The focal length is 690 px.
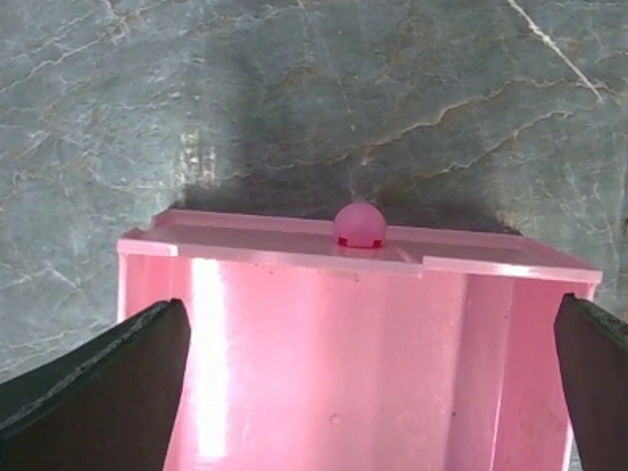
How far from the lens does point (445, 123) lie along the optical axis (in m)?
0.276

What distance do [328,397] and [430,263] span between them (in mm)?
104

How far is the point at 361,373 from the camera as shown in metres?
0.287

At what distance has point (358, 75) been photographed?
0.272 meters

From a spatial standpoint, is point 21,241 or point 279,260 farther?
point 21,241

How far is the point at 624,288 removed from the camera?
0.938ft

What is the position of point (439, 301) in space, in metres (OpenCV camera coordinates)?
(0.053, 0.027, 0.283)

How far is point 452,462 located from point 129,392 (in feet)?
0.701

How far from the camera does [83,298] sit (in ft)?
0.932

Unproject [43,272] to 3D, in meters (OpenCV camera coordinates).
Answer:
(-0.106, 0.015, 0.282)

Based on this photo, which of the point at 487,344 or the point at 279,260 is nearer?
the point at 279,260

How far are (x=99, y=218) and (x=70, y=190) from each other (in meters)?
0.015

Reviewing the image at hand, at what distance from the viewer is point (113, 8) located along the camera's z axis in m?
0.266

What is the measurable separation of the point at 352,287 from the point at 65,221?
11.6cm

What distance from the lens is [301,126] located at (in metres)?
0.275

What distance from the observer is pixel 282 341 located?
0.284 meters

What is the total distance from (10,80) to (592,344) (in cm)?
23.6

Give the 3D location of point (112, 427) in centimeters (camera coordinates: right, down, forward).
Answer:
(-3.1, 2.9, 10.9)

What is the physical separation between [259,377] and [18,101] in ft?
0.468

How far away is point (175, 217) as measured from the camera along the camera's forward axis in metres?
0.263
